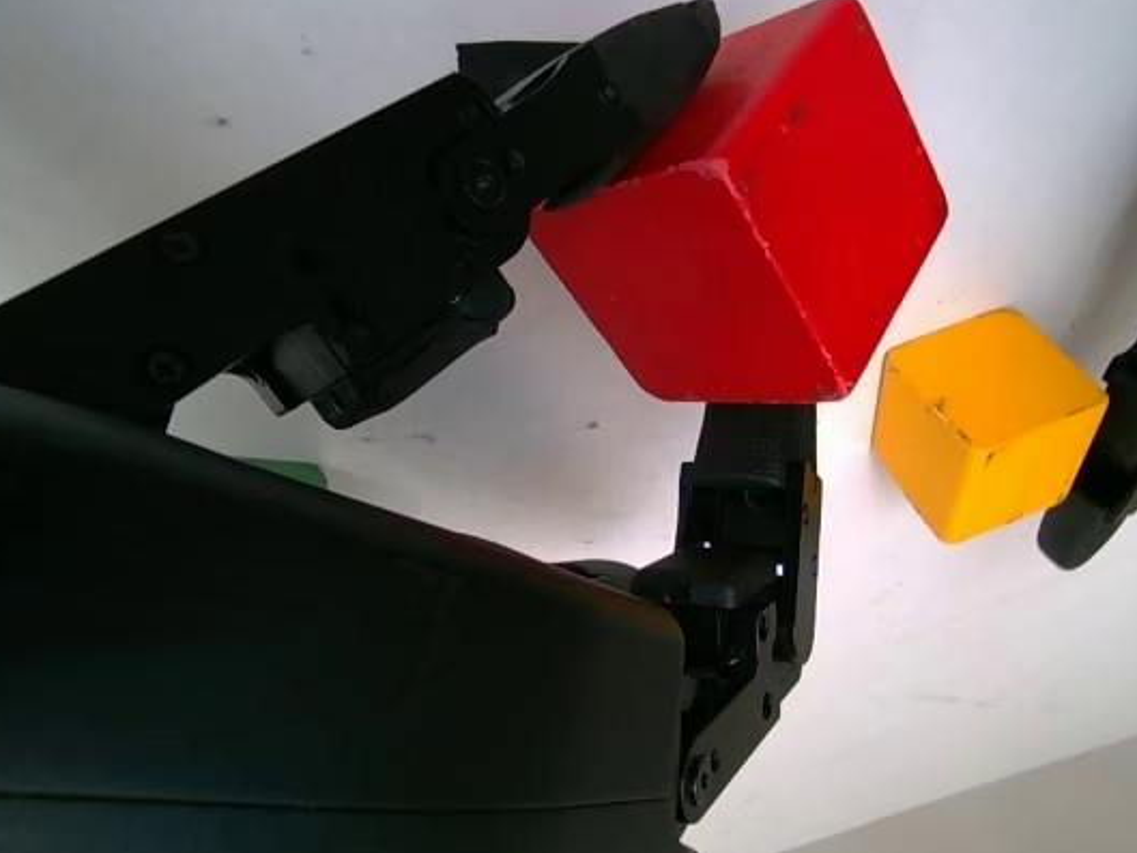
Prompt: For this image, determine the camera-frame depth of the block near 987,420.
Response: 0.238 meters

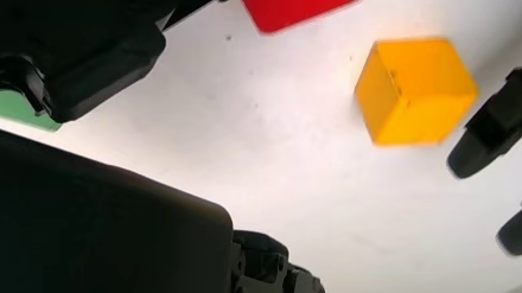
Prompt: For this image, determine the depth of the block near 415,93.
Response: 0.260 meters

